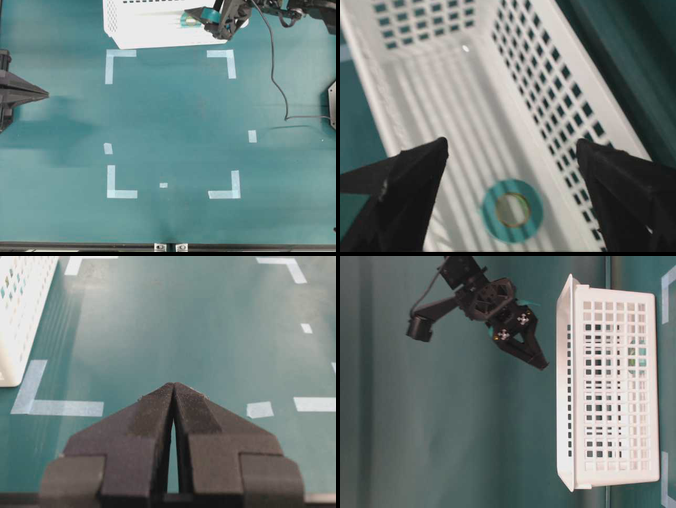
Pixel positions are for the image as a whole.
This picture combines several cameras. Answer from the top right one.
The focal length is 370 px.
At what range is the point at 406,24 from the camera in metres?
0.328

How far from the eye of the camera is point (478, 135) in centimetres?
34.3

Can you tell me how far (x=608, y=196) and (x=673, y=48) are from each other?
28.3 cm

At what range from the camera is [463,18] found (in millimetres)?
357

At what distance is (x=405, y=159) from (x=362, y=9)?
21.2 centimetres

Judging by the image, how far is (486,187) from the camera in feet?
1.067

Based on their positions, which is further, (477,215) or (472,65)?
(472,65)

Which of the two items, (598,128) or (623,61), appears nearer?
(598,128)

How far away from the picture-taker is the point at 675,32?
0.363 metres

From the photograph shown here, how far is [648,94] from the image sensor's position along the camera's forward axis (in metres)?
0.357

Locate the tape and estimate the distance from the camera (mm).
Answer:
(513,210), 314 mm

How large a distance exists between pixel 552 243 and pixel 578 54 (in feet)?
0.535

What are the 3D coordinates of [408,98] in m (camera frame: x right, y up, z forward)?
(-0.093, 0.025, 0.347)

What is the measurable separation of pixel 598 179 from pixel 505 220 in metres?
0.194

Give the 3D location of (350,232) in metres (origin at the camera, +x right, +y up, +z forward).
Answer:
(-0.033, -0.022, 0.077)

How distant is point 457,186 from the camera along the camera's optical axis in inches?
12.70

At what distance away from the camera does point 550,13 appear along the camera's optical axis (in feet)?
0.839

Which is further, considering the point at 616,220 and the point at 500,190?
the point at 500,190
